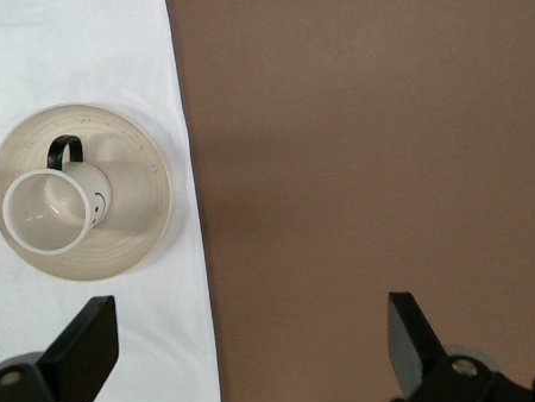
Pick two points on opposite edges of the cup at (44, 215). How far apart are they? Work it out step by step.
True size ≈ 11.5 cm
Edges: (18, 242), (92, 166)
Size in the image = √((92 - 18)² + (242 - 166)²) = 106 px
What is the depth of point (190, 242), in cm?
59.8
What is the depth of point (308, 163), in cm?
59.4
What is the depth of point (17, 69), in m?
0.57
